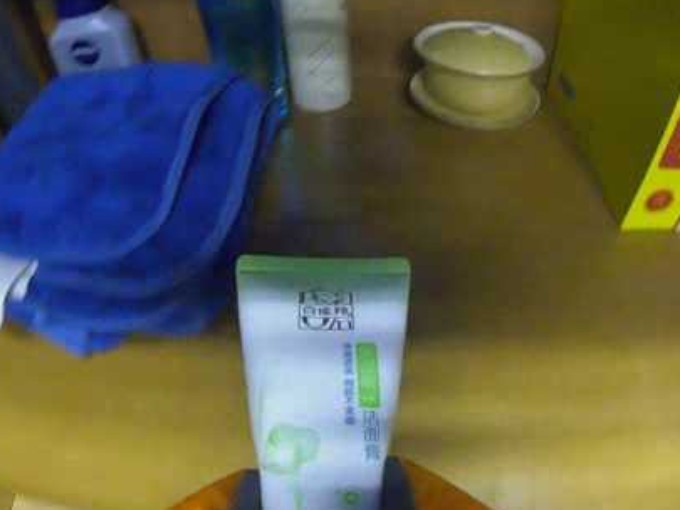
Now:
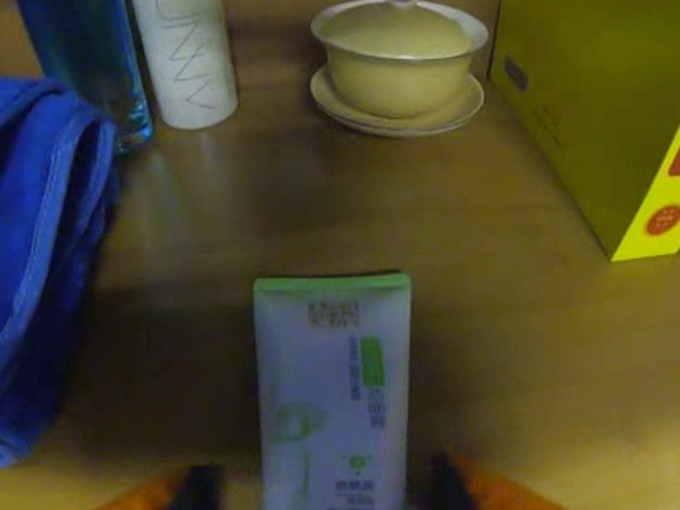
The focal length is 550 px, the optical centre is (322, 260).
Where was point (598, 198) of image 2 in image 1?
[615, 182]
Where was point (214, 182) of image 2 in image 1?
[329, 151]
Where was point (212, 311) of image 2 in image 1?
[338, 238]
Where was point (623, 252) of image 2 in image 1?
[629, 223]
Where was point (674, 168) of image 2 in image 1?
[662, 163]
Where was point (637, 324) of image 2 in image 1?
[631, 272]
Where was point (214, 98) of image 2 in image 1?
[336, 89]
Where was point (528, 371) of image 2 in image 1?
[549, 292]
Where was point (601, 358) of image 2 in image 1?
[601, 290]
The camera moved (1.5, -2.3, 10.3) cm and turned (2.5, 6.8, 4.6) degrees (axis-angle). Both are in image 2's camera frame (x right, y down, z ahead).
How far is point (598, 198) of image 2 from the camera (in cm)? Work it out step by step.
In image 1: (615, 182)
Lens distortion: too large to triangulate
Depth ~ 22.6 cm
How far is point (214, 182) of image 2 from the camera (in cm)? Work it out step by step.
In image 1: (329, 151)
Lens distortion: too large to triangulate
Depth ~ 27.5 cm
